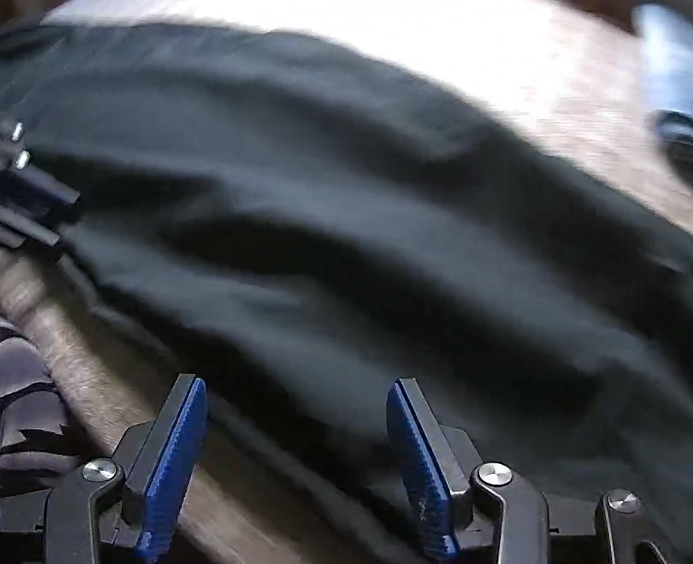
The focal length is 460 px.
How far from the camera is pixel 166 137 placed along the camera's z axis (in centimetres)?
25.4

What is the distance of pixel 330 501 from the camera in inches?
5.72

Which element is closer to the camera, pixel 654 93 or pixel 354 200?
pixel 354 200

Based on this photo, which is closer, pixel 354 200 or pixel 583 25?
pixel 354 200

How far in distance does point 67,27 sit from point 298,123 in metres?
0.369

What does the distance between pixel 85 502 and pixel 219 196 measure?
16.9 centimetres

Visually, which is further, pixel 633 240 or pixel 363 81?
pixel 363 81

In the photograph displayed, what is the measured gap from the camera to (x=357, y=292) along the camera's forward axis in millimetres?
183

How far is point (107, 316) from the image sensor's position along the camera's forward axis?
189mm

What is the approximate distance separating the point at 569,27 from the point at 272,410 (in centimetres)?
43.2

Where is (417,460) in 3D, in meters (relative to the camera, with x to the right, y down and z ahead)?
(0.016, 0.038, 0.090)

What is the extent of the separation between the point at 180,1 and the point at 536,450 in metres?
0.512

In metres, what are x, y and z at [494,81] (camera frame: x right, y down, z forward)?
(0.111, -0.143, 0.296)

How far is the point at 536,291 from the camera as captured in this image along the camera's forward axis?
0.583ft

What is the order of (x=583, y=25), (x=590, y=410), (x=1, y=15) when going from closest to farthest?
(x=590, y=410) → (x=583, y=25) → (x=1, y=15)

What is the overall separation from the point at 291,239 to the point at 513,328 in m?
0.098

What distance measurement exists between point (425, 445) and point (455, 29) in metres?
0.360

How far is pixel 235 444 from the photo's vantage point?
0.164 meters

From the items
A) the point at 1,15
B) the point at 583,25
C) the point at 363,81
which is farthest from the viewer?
the point at 1,15

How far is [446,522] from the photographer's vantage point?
72mm

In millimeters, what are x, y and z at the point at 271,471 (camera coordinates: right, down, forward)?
(-27, 71, 158)

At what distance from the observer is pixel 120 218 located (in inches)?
8.73

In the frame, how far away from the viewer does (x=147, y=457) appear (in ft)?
0.263
